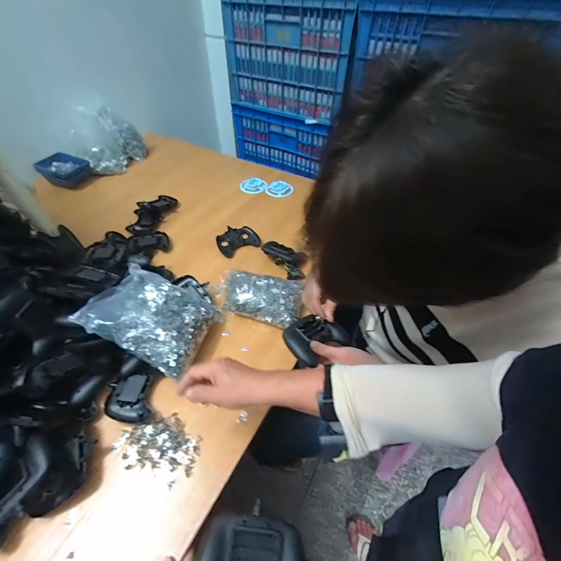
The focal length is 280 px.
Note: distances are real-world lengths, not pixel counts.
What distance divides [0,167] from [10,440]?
565 mm

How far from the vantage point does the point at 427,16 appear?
0.703 metres

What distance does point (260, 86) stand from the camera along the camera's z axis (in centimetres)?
121.4

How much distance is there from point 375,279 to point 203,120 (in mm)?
1748

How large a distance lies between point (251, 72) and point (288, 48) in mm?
221

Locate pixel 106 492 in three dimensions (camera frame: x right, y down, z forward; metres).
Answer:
(-0.282, 0.344, 0.458)

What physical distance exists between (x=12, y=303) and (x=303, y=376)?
55.3 cm

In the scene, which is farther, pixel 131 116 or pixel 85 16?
pixel 131 116

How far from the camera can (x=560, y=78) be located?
16.6cm

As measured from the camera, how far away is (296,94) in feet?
3.793

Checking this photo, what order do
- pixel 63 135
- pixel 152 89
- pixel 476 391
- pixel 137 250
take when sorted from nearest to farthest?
pixel 476 391 → pixel 137 250 → pixel 63 135 → pixel 152 89

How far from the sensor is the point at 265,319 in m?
0.645

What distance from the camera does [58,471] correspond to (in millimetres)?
440

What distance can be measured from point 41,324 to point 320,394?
0.547 metres

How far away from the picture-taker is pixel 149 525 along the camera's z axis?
0.431 meters

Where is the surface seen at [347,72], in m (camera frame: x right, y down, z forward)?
(0.233, -0.721, 0.980)

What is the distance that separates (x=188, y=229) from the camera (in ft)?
2.961

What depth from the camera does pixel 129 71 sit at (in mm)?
1359

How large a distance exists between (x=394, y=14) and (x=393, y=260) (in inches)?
33.52

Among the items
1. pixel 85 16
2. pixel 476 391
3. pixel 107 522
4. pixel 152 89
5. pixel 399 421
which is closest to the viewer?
pixel 476 391

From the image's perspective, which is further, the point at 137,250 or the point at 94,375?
the point at 137,250

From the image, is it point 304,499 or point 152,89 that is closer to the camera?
point 304,499

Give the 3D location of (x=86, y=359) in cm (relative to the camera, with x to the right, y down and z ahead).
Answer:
(-37.7, 15.4, 54.9)
